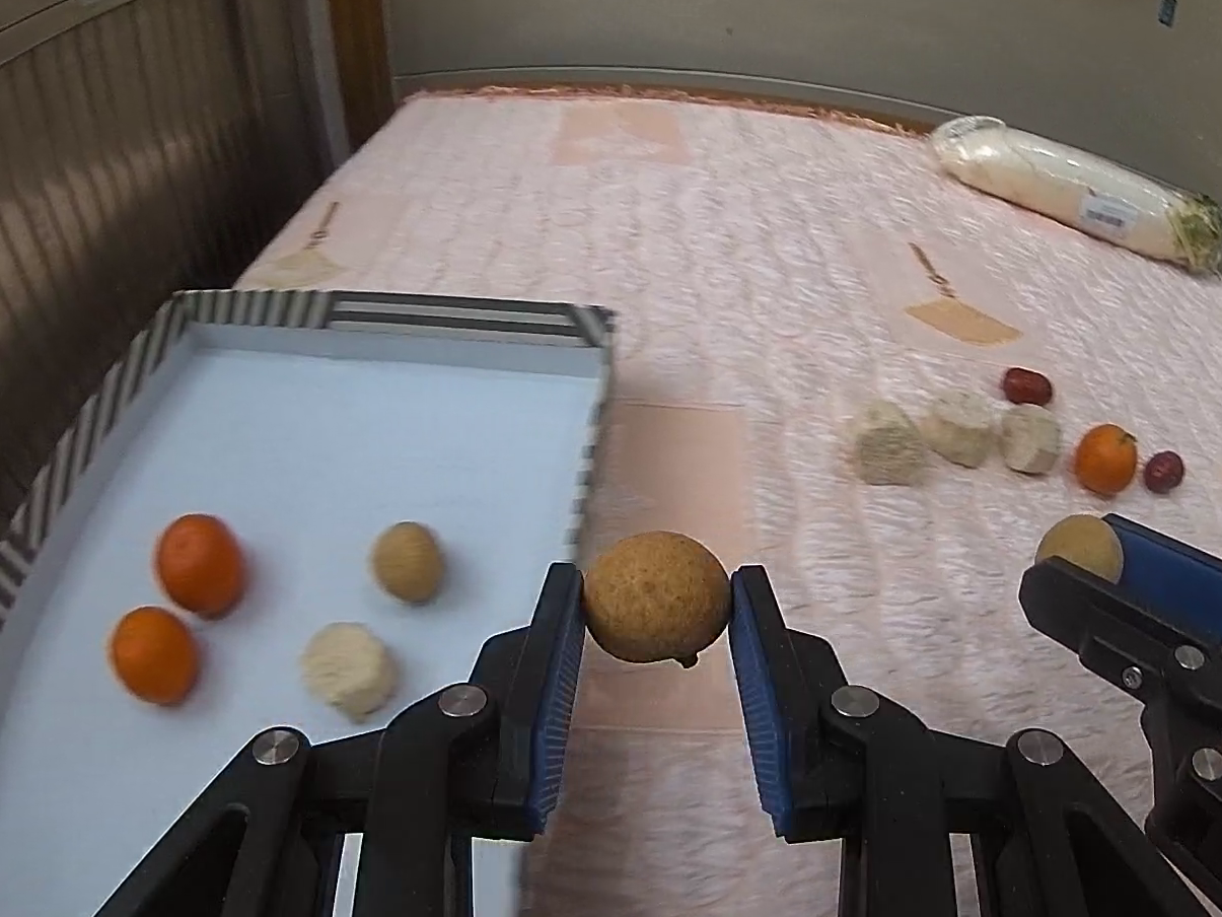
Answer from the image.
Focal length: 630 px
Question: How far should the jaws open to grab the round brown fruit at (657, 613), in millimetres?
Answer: Close to 28 mm.

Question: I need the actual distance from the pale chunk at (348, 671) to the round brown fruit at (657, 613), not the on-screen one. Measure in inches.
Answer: 4.1 in

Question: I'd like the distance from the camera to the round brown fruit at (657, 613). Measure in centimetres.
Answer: 10.7 cm.

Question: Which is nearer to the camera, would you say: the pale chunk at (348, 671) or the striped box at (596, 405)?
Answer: The pale chunk is the nearer one.

